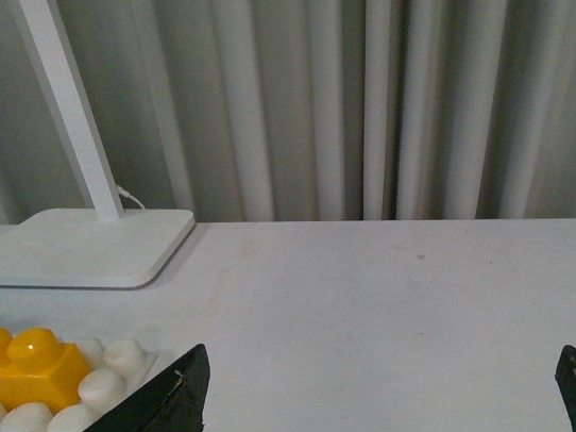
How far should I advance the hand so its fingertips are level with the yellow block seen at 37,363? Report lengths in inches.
Approximately 4.4 inches

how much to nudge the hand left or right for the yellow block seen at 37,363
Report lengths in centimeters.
Left: 19.2 centimeters

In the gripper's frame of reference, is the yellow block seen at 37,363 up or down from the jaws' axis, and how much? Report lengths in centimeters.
Down: 11.1 centimeters

